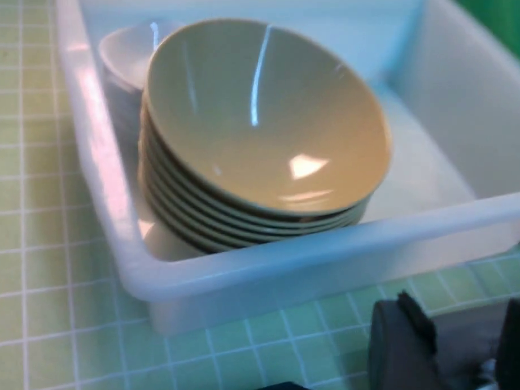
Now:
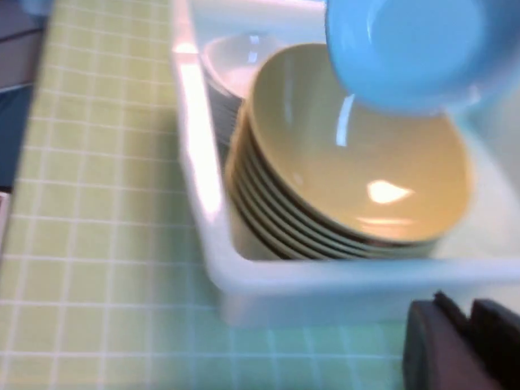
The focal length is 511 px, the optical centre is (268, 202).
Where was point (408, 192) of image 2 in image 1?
[329, 160]
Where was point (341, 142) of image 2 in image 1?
[255, 121]
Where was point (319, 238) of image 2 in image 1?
[241, 226]
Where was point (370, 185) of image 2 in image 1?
[290, 161]
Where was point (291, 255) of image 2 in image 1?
[217, 249]
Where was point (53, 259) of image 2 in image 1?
out of view
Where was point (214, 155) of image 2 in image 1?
[115, 157]
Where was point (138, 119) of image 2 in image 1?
[38, 135]
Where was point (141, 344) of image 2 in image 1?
[73, 374]
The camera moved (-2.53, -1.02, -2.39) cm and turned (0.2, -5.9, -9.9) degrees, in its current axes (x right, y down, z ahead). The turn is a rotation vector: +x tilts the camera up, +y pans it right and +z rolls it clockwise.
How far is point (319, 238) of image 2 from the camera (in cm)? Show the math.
Same point in image 1: (241, 226)
Lens distortion: small
Corrected for the turn = (241, 226) rotated by (-0.2, 5.9, 9.9) degrees = (290, 227)
Shift in x = 290 − 319 = -29 px
Pixels from centre = 290 − 268 = 22 px
Depth = (focal length × move right − pixels from centre × move ahead) ÷ shift = (511 × (-2.53) − 22 × (-2.39)) ÷ (-29) = (-1292.83 − (-52.58)) ÷ (-29) = -1240.25 ÷ (-29) = 42.8 cm
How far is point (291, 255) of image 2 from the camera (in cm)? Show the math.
Same point in image 1: (217, 249)
Lens distortion: small
Corrected for the turn = (217, 249) rotated by (-0.2, 5.9, 9.9) degrees = (262, 246)
Shift in x = 262 − 291 = -29 px
Pixels from centre = 262 − 268 = -6 px
Depth = (focal length × move right − pixels from centre × move ahead) ÷ shift = (511 × (-2.53) − (-6) × (-2.39)) ÷ (-29) = (-1292.83 − 14.34) ÷ (-29) = -1307.17 ÷ (-29) = 45.1 cm
